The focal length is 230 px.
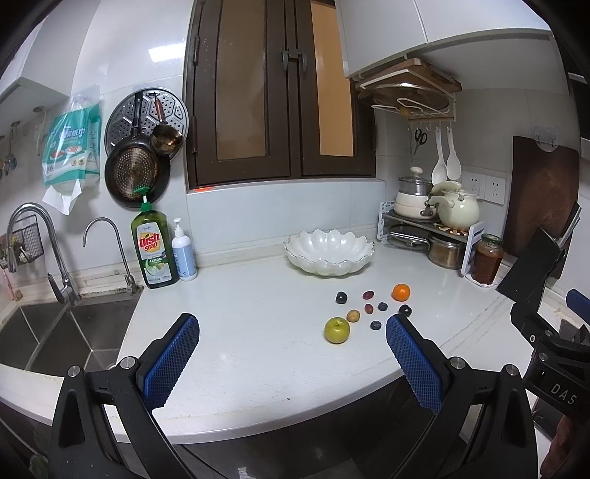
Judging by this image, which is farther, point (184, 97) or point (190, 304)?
point (184, 97)

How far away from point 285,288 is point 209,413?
15.22 inches

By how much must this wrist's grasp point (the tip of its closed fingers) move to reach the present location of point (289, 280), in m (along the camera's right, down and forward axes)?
(-0.009, 0.051, 0.506)

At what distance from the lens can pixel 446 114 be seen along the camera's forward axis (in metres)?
0.547

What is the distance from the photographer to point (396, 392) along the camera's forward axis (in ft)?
1.155

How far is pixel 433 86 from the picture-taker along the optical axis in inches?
18.41

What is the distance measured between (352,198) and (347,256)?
257mm

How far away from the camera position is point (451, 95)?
49.6cm

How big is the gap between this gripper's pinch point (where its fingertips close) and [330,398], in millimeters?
248

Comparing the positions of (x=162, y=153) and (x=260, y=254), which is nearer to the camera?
(x=162, y=153)

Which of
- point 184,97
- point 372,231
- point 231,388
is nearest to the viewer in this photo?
point 231,388

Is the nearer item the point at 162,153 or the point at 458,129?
the point at 162,153

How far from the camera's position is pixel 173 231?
2.168 ft

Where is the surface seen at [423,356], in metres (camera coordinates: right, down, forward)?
(0.052, 0.043, 0.073)

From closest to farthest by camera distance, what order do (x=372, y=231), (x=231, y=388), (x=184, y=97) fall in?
(x=231, y=388) → (x=184, y=97) → (x=372, y=231)

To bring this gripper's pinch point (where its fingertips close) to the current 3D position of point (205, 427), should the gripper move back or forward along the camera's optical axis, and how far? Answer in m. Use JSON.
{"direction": "forward", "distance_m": 0.097}

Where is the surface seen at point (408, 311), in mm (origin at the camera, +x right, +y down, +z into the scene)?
(255, 136, 442)

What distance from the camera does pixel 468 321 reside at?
393 millimetres

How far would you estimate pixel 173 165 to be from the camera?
0.597 metres

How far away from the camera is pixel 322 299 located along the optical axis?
1.773ft

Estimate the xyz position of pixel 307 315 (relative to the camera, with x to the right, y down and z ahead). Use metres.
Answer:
(0.032, 0.143, 0.485)

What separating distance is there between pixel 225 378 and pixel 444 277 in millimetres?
666

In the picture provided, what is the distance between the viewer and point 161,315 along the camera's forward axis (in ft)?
1.544

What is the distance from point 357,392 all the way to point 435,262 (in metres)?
0.584

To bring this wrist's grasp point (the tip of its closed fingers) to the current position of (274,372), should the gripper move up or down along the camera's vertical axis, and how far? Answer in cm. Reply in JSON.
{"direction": "down", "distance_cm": 16.8}

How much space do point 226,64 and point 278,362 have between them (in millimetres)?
920
